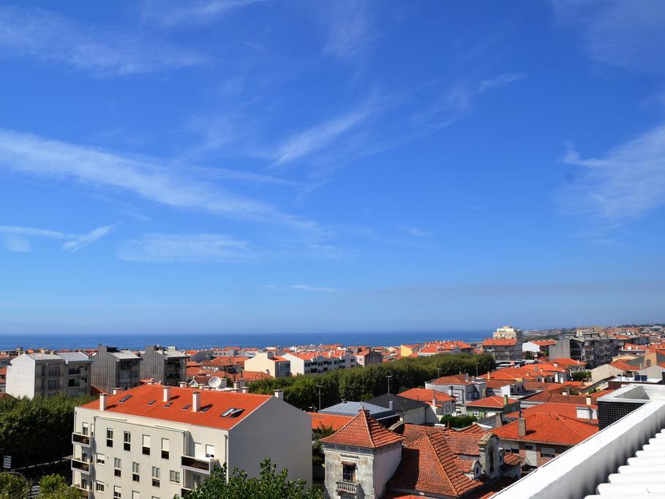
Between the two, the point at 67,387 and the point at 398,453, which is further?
the point at 67,387

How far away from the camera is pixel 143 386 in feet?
156

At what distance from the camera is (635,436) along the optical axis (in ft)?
22.7

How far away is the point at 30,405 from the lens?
171 ft

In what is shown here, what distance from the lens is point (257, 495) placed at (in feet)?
67.3

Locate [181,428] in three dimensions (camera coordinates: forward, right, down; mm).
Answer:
(36623, -9952, 11808)

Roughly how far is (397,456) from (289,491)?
1022cm

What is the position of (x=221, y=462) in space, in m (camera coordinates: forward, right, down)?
(33.78, -6.76, 12.91)

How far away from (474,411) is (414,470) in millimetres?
35703

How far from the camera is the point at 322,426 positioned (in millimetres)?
45117

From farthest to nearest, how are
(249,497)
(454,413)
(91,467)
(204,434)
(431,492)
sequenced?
(454,413), (91,467), (204,434), (431,492), (249,497)

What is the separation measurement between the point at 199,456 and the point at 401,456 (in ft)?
41.9

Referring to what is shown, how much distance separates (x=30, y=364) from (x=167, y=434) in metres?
43.7

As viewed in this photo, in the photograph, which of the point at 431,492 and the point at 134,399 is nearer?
the point at 431,492

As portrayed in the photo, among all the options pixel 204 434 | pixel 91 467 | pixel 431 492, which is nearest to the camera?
pixel 431 492

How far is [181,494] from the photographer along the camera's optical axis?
3470 cm

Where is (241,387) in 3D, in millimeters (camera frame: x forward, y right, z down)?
(57304, -9427, 14201)

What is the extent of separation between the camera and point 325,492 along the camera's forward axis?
104 ft

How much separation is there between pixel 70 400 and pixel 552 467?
60.6 m

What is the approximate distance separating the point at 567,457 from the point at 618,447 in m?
1.36

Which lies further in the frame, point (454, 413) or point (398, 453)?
point (454, 413)

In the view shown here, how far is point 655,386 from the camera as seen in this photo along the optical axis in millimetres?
12195

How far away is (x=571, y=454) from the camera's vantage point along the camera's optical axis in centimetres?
526
